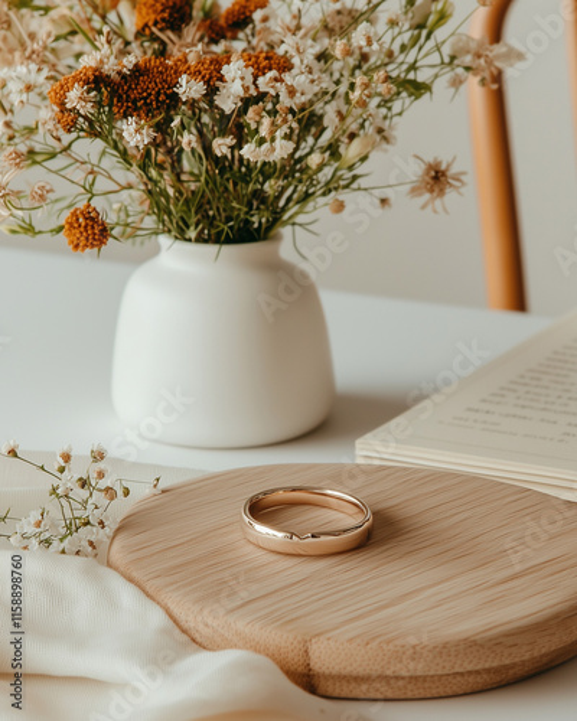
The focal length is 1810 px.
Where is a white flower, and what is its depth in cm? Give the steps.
Pixel: (483, 56)
Opposite edges: (450, 48), (520, 61)
Size in the image = sqrt((520 - 450)^2 + (61 - 48)^2) = 71 px
Physical size: about 2.6 cm
Distance = focal length * physical size / size in the image = 1810 * 2.6 / 71 = 66.3 cm
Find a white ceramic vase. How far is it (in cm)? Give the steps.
Pixel: (222, 346)
Opposite edges: (119, 329), (329, 366)
Size in the image = sqrt((329 - 119)^2 + (366 - 329)^2) = 213 px
Physical size: about 8.1 cm
Distance = focal length * physical size / size in the image = 1810 * 8.1 / 213 = 68.8 cm
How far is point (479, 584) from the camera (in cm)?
54.4
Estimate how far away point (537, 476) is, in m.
0.633
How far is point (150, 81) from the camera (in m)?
0.623
